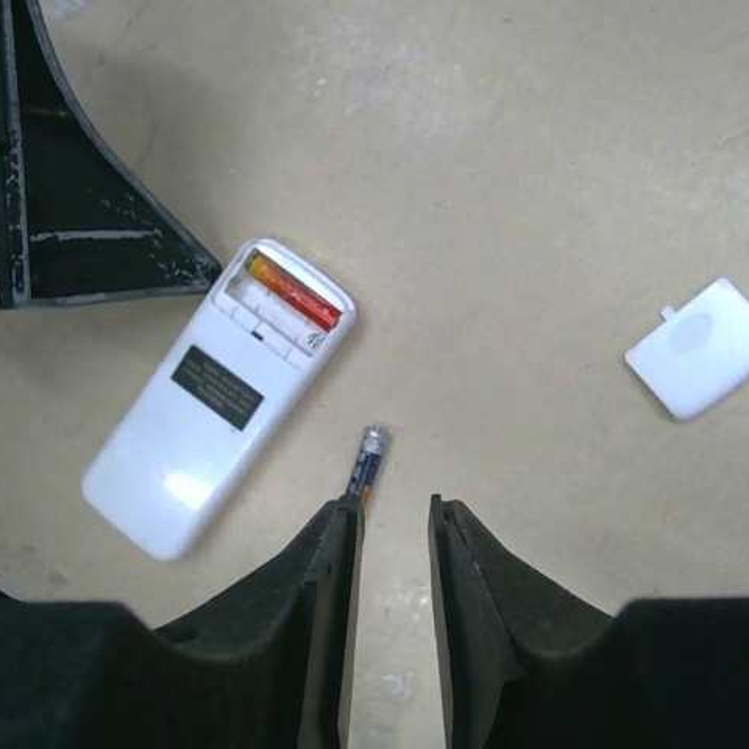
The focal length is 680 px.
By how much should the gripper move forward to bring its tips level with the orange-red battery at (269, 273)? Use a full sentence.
The orange-red battery at (269, 273) lies ahead of the gripper tips, along the gripper axis, by 13.5 cm.
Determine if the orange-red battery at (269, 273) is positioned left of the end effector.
yes
